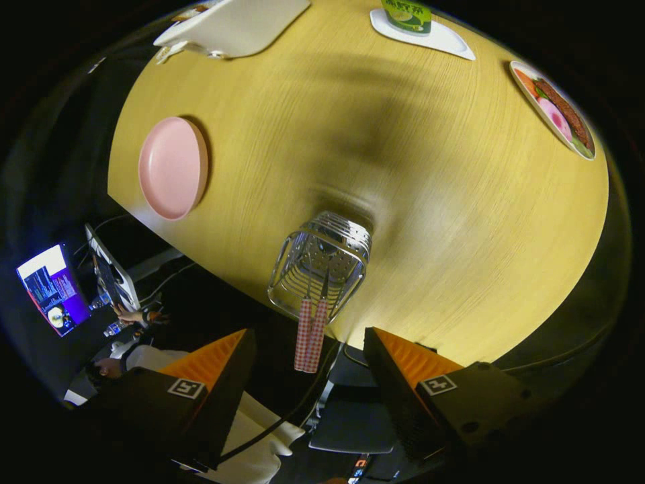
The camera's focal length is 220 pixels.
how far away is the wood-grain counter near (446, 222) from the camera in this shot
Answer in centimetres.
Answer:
approximately 23.4 cm
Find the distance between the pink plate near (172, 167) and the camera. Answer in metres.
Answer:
approximately 0.314 m
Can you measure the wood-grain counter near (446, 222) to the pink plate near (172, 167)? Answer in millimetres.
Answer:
approximately 448 mm
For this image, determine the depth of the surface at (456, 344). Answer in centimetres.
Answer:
approximately 28.5 cm
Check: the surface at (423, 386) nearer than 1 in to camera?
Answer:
no
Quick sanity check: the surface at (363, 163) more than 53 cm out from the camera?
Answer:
no
